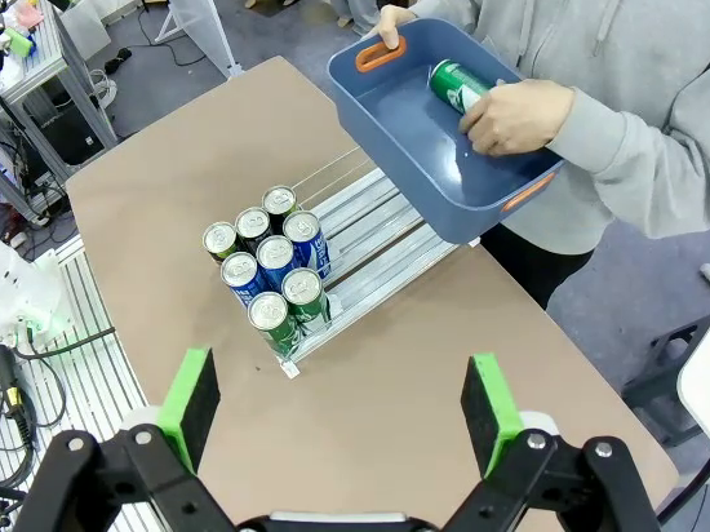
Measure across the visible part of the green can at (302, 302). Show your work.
Real span ≈ 4.9 cm
Edge pixels: (289, 307), (324, 294)
Span in the image = √((324 − 289)² + (307 − 294)²) = 37 px
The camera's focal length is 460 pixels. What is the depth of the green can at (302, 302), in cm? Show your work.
Distance from the camera = focal length × real span / span in the image = 460 × 4.9 / 37 = 60.9 cm
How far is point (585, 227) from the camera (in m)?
0.67
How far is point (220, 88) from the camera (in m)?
1.03
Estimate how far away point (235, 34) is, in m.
2.58
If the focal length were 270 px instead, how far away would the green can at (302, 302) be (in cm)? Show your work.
Distance from the camera = focal length × real span / span in the image = 270 × 4.9 / 37 = 35.8 cm
